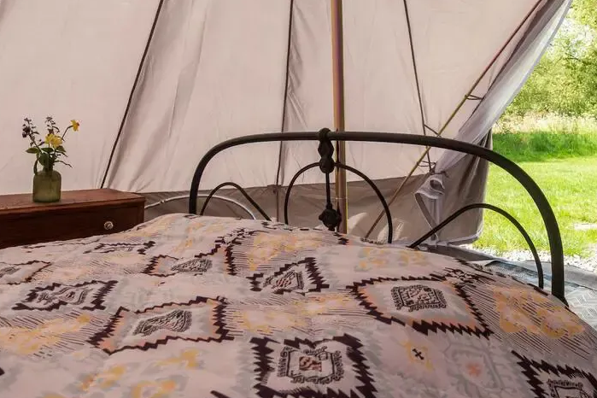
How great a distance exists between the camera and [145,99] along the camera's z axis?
325 centimetres

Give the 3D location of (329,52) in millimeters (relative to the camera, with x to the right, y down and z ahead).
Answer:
(151, -714, 3358)

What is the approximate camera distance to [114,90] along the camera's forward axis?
3174 millimetres

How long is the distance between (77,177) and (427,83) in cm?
178

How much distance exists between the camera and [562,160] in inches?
313

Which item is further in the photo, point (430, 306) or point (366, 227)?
point (366, 227)

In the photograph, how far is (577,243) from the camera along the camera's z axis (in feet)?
18.9

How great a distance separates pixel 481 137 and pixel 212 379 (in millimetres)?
3079

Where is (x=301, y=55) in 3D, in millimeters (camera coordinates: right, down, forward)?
(19, -697, 3371)

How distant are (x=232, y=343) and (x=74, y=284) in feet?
1.62

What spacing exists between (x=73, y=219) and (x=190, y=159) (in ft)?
2.37

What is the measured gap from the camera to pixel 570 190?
287 inches

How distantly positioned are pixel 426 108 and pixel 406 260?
99.1 inches

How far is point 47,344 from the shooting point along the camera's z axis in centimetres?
108

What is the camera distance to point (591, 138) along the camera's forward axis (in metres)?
7.98

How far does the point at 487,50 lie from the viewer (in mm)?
3611

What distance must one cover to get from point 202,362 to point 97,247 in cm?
86

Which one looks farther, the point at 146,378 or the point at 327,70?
the point at 327,70

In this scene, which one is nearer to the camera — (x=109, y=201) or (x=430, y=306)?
(x=430, y=306)

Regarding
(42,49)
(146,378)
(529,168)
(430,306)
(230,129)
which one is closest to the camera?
(146,378)

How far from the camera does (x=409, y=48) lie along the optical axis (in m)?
3.50

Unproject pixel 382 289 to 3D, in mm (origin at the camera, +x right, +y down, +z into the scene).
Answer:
(149, 155, 1234)

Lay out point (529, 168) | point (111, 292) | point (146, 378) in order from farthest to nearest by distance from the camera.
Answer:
point (529, 168), point (111, 292), point (146, 378)
